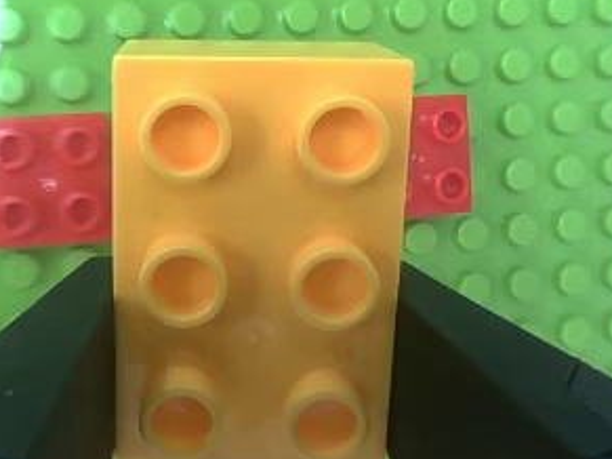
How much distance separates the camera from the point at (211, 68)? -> Roughly 8.9cm.
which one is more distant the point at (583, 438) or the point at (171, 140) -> The point at (171, 140).
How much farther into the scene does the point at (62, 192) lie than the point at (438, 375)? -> Roughly 11.5cm.
